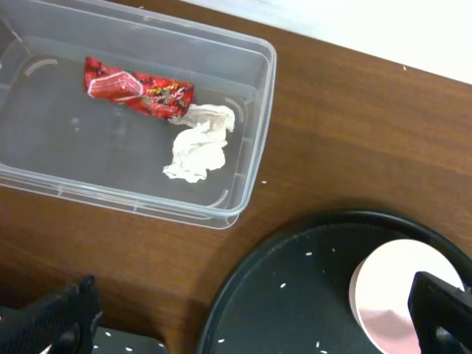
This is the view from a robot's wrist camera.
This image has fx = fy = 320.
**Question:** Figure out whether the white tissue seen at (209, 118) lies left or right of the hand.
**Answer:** Going by the photo, left.

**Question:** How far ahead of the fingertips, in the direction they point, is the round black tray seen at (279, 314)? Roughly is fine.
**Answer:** 18 cm ahead.

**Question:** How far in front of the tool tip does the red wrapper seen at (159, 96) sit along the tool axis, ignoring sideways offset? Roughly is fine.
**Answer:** Something like 31 cm.

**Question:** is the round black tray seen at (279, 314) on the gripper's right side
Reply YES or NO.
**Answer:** YES

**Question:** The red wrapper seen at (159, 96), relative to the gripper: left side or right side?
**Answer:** I'd say left.

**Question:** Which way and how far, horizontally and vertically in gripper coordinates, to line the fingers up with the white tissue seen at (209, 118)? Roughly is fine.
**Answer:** The gripper should go 6 cm left and 3 cm down.

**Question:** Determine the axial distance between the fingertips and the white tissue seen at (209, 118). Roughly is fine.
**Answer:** Around 29 cm to go.

